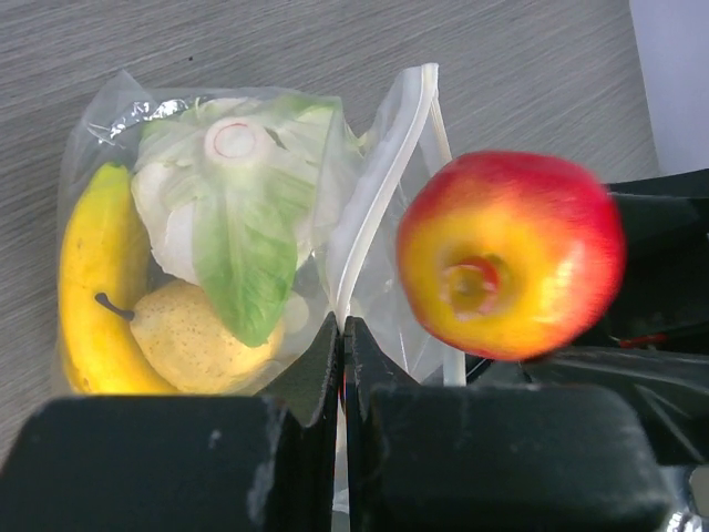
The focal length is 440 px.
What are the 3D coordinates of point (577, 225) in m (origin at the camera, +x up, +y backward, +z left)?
(0.012, -0.123, -0.063)

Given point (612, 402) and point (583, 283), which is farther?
point (583, 283)

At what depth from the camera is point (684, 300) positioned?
188mm

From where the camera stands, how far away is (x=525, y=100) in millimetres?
456

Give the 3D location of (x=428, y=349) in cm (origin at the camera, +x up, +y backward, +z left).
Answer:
(-7.7, -41.2, -6.9)

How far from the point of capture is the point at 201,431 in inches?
1.26

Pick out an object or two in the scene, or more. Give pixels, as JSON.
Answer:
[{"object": "zip-top bag", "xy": [382, 211]}]

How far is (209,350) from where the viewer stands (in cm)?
21.5

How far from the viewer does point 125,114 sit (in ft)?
0.882

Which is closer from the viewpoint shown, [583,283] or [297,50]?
[583,283]

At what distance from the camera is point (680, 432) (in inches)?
6.06

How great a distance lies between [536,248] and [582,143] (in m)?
0.468

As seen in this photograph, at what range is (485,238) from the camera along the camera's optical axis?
12.7cm

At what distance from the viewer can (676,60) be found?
54.5 centimetres

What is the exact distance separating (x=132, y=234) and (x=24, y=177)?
95 mm

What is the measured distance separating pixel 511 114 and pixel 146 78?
34.2 centimetres

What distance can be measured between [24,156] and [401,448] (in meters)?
0.301

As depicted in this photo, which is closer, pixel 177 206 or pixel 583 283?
pixel 583 283
